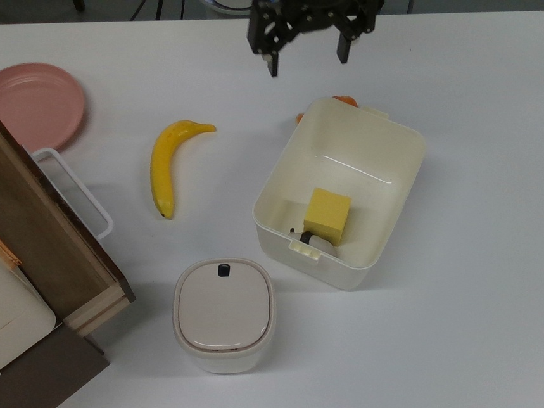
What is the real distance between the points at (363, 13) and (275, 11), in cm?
10.9
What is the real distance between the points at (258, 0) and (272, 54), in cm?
6.7
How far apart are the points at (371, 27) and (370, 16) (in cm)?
1.8
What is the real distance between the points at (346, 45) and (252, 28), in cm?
12.1
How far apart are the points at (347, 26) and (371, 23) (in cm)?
3.4
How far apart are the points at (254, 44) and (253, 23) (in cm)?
2.2
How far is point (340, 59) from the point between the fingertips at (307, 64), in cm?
4.3
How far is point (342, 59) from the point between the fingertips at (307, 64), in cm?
4.4
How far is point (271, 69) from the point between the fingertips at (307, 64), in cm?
5.2
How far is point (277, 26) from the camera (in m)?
0.651
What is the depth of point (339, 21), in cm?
64.4
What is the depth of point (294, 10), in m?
0.619
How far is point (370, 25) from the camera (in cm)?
67.3
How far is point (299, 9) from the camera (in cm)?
61.9
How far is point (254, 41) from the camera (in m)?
0.638
